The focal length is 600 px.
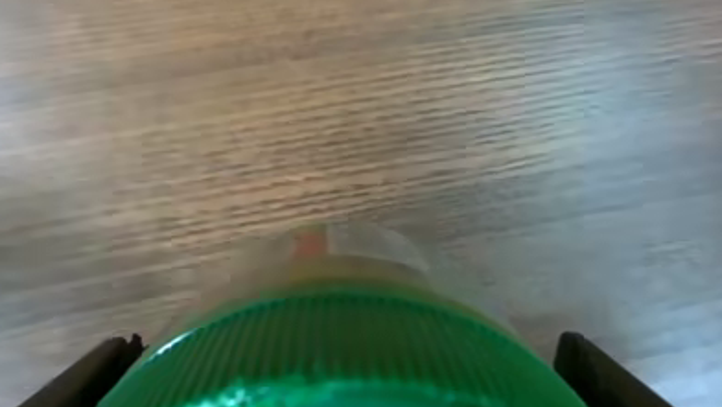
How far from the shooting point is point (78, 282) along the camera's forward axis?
190mm

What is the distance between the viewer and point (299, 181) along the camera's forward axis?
0.201 m

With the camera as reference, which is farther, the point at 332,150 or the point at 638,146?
the point at 638,146

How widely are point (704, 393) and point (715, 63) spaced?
0.137 m

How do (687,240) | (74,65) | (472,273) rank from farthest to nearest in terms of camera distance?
(687,240)
(472,273)
(74,65)

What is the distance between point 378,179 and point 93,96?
0.314ft

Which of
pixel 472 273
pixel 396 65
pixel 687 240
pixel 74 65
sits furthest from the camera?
pixel 687 240

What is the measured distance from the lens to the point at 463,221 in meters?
0.218

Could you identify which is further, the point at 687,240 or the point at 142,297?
the point at 687,240

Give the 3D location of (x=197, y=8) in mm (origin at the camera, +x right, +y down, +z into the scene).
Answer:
(-51, -61, 183)

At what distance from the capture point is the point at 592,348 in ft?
0.293

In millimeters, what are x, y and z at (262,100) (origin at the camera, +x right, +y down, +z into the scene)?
(-32, -34, 193)

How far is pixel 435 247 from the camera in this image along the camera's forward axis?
21.7cm

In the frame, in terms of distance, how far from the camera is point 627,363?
24.7cm

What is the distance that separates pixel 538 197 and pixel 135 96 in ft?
0.477

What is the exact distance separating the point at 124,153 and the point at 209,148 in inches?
1.03

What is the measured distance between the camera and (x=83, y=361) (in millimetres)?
84

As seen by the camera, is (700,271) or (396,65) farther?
(700,271)

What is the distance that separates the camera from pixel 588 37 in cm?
21.6

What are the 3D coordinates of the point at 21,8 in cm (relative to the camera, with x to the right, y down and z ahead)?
(-10.1, -5.8, 17.1)

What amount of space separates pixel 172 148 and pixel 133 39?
36 mm

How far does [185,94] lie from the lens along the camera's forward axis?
187 millimetres

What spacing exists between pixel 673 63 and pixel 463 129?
89 mm
